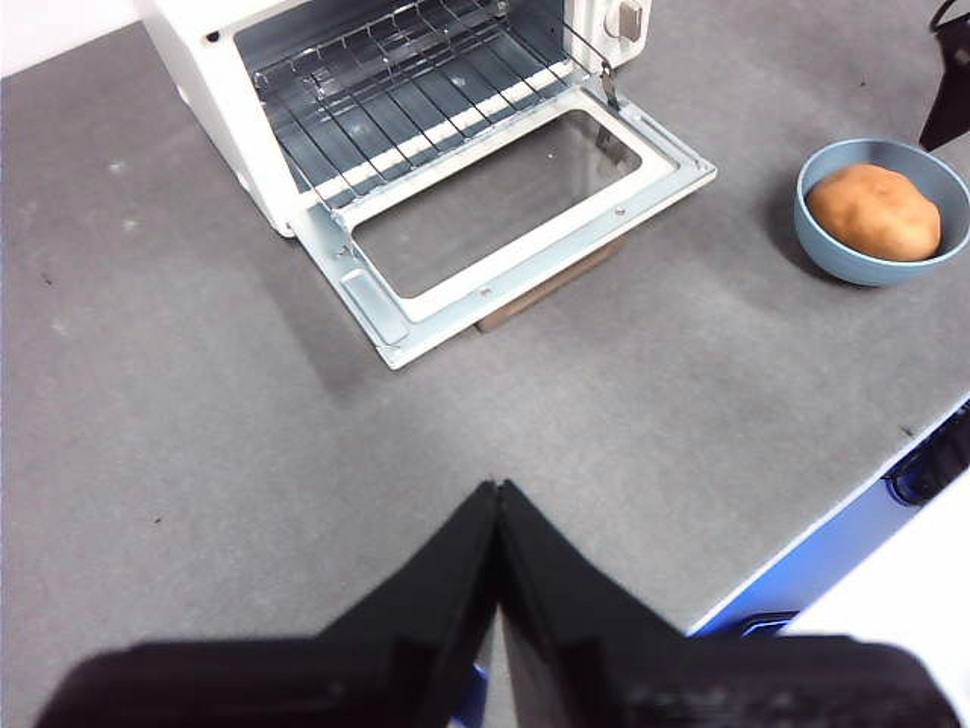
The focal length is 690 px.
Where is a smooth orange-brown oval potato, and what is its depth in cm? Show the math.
Position in the image: (867, 205)
Endpoints: (863, 253), (890, 171)
Apparent size = √((890 - 863)² + (253 - 171)²) = 86 px
Physical size ≈ 6.4 cm
Distance = focal length × physical size / apparent size = 690 × 6.4 / 86 = 51.3 cm
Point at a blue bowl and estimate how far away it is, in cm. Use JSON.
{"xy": [931, 175], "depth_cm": 51.0}
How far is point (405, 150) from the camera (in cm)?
54.4
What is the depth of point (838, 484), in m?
0.45
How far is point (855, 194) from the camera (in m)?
0.49
